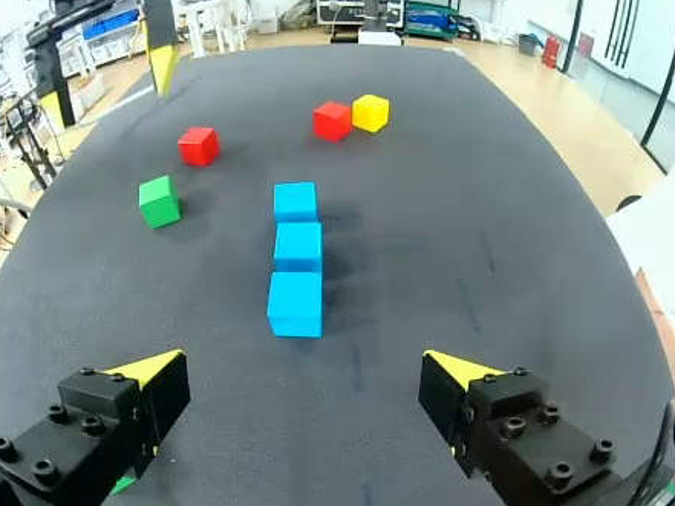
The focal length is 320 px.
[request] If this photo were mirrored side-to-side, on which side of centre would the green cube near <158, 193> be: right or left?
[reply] right
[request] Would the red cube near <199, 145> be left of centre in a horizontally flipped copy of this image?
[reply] no
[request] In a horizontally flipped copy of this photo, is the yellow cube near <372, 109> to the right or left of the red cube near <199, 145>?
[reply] left
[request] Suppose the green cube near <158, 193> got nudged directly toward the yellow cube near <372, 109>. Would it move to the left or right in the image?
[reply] right
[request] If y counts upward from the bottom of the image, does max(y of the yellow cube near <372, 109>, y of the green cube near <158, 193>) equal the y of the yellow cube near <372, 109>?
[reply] yes
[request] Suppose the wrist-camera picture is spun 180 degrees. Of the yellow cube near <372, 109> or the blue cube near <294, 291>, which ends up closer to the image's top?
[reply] the blue cube
